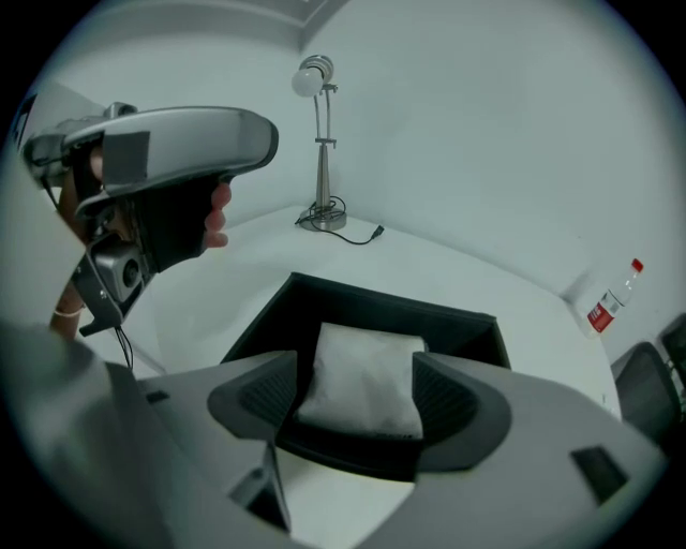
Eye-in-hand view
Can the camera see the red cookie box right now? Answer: No.
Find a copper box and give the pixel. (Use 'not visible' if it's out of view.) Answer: not visible
